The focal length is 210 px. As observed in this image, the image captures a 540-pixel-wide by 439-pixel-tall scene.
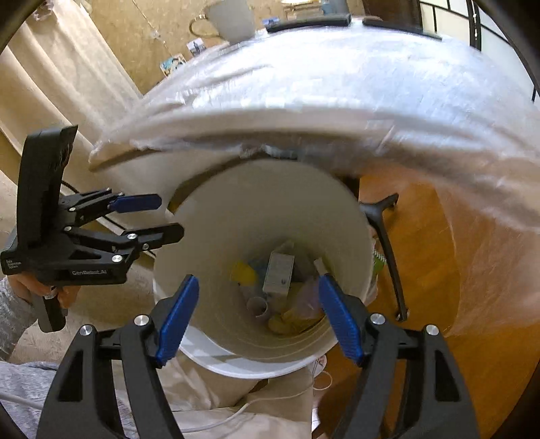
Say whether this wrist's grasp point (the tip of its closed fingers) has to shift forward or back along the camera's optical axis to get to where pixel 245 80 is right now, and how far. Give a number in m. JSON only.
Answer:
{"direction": "forward", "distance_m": 0.026}

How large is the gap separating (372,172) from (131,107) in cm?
130.1

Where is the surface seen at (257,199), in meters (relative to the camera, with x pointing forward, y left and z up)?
(0.321, 0.005, 0.043)

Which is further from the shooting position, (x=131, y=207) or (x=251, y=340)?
(x=251, y=340)

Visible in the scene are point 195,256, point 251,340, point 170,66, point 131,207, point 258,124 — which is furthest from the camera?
point 170,66

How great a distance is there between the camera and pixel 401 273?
28.27 inches

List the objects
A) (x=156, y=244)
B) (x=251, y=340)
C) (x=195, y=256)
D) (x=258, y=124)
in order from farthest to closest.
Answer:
(x=195, y=256)
(x=251, y=340)
(x=156, y=244)
(x=258, y=124)

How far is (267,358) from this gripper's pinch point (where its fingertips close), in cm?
14.2

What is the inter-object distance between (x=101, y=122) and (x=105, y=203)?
831mm

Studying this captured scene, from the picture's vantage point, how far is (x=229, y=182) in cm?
30.4

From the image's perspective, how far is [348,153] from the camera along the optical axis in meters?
0.090

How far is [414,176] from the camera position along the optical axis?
0.246 ft

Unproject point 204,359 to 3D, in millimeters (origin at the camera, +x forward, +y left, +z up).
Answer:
(184, 60, -142)

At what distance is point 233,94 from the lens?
0.147 meters

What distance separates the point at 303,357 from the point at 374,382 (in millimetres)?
148

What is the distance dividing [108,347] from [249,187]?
0.913 feet

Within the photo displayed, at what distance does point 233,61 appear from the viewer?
211 mm

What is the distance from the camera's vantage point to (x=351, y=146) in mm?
87

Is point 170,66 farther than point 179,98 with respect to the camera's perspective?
Yes

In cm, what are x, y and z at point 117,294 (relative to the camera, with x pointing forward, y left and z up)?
(43.3, 37.7, -17.8)

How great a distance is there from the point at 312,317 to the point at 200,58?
0.565m

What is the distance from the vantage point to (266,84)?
0.137 m

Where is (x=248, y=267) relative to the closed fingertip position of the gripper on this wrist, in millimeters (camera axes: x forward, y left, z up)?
(261, 23, -40)

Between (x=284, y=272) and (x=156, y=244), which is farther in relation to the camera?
(x=284, y=272)

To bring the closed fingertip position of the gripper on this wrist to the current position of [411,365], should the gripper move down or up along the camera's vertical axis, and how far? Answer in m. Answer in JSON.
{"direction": "down", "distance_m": 0.021}

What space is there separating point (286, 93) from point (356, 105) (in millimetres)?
51

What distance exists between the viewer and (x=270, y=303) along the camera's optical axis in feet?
1.162
